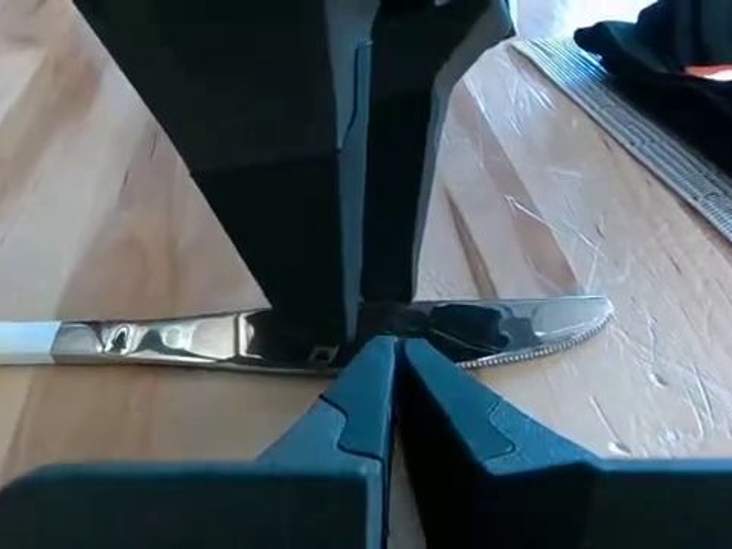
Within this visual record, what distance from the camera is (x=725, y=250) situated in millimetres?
138

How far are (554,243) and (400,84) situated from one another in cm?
6.1

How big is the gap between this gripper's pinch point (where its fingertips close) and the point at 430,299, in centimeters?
2.2

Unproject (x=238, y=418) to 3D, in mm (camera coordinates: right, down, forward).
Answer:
(-27, 30, 103)

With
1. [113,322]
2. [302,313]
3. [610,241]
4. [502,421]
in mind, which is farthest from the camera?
[610,241]

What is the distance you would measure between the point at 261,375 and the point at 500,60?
0.175m

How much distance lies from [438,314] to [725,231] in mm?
92

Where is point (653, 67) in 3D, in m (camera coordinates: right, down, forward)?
(0.106, -0.076, 0.183)

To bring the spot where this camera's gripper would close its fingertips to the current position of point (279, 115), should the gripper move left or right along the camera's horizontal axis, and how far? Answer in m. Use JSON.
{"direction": "left", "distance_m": 0.020}

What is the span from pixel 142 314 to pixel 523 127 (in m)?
0.141

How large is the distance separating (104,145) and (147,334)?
8.8 cm

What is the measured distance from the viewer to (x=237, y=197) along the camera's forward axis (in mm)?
82

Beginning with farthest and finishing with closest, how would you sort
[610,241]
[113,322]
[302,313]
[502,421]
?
[610,241] > [113,322] > [302,313] > [502,421]

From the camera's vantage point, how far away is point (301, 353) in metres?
0.110

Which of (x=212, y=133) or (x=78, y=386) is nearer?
(x=212, y=133)

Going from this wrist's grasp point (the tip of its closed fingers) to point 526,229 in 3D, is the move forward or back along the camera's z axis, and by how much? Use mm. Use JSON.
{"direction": "forward", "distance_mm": 33}

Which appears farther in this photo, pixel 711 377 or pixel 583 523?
pixel 711 377

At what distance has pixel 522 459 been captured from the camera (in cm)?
5.9

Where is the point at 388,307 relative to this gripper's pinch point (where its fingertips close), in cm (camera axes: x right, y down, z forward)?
(-0.3, -1.1, 1.3)

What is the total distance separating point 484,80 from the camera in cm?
20.2

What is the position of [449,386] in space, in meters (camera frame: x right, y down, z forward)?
(0.013, 0.018, 0.079)

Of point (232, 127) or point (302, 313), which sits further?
point (302, 313)

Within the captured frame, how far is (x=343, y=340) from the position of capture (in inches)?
3.76

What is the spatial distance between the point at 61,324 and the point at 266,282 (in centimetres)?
6.1

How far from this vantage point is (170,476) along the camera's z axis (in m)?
0.033

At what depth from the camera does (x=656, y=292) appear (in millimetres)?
128

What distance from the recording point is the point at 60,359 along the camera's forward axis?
4.32 inches
